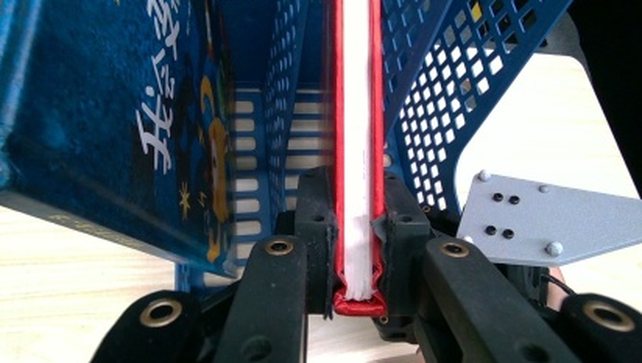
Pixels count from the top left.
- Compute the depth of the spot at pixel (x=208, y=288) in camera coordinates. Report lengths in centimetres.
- Its depth is about 32.5 cm.
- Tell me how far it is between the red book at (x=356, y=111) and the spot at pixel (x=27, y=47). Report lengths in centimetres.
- The distance is about 7.2 cm.
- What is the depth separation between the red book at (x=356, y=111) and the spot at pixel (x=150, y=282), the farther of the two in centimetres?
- It's 22.6 cm farther away.
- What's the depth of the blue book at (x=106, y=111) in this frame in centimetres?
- Roughly 9.0 cm from the viewpoint.
